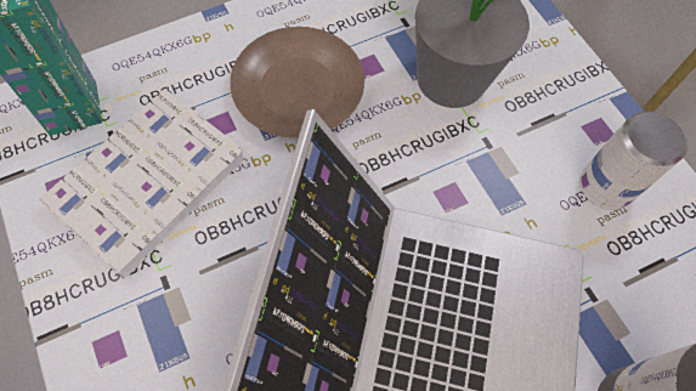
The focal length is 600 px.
The estimated depth of the laptop at [395, 347] from the camera is 65.0 centimetres.
The picture puts the plate at [296, 80] at a depth of 79.9 centimetres.
The distance from the camera to the spot at pixel [477, 57] is 68.4 centimetres.
The book at [143, 181] appears at a camera distance of 70.3 centimetres.
